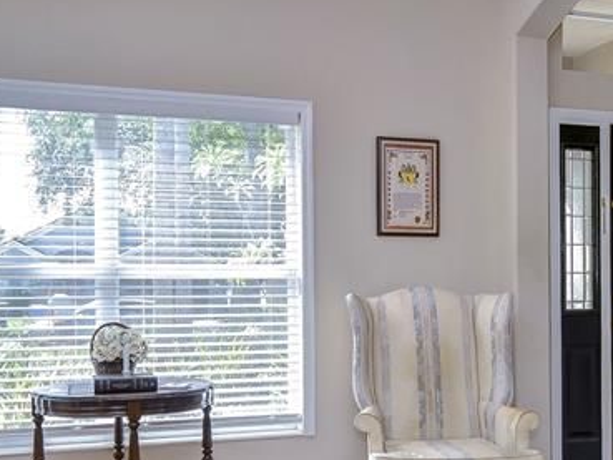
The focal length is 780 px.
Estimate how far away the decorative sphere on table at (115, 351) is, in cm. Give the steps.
Edge pixels: (88, 348), (148, 348)
Actual span ≈ 25.0 cm
Span in the image = 148 − 88 = 60 px
Distance from the camera = focal length × actual span / span in the image = 780 × 25.0 / 60 = 325.0 cm
